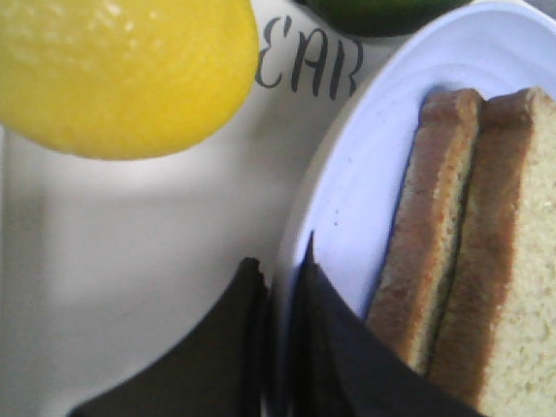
Query: Is pixel [51, 297] in excess of 23 centimeters from the lens?
Result: No
Query: Of pixel [359, 271] and pixel [224, 351], which sits deeper in the scene? Tell me briefly.
Result: Looks like pixel [359, 271].
Query: What's the z-distance of pixel [495, 292] from the camera? Tell me briefly.
Result: Depth: 15.7 centimeters.
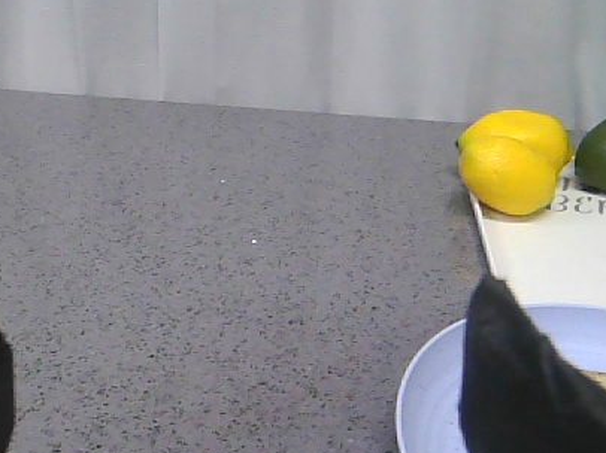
Query: Is pixel [106, 289] in excess of 20 centimeters from the lens?
Result: Yes
Query: Of pixel [123, 440] and pixel [384, 179], which sits deeper in the scene? Tell me briefly.
Result: Looks like pixel [384, 179].
Query: What's the z-distance of pixel [182, 91] from the camera? Tell me briefly.
Result: Depth: 77.1 centimeters.
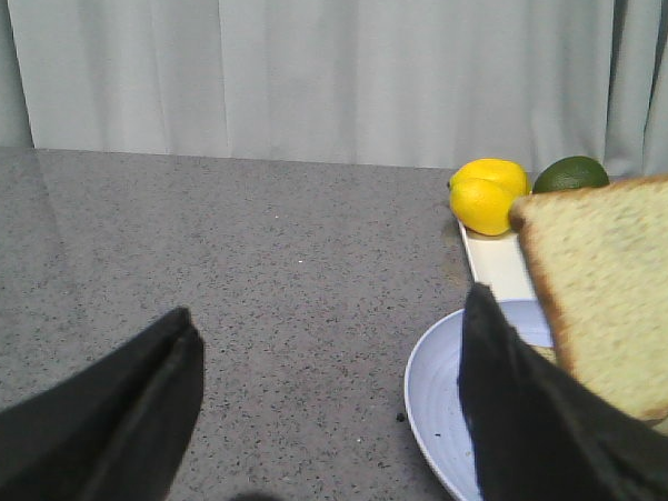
Query: Is pixel [186, 43] in excess of 40 centimeters from the lens?
Result: Yes
Query: Of pixel [449, 132] and pixel [368, 389], which sits deeper in the scene? Tell me briefly.
Result: Looks like pixel [449, 132].
Query: What's the z-distance of pixel [401, 48] from the camera? Tell me briefly.
Result: Depth: 69.5 centimeters.
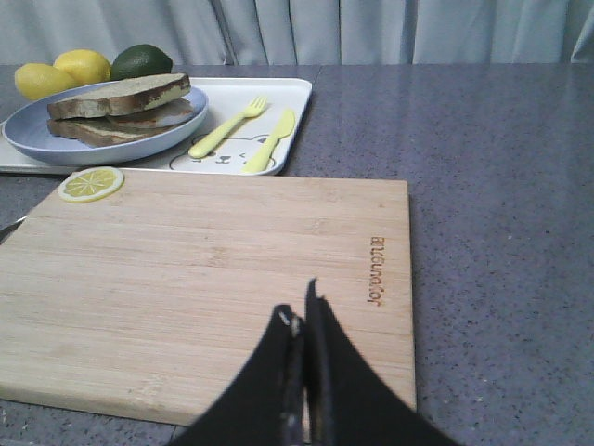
Query: Is pixel [355, 418] in excess of 10 centimeters from the lens?
Result: No
Query: Of pixel [197, 266] and pixel [129, 395], which sits deeper in the scene? Tell me briefly.
Result: Looks like pixel [197, 266].
Query: What's the z-distance of pixel [130, 131] from the camera? Tell me briefly.
Result: Depth: 48.7 centimeters.
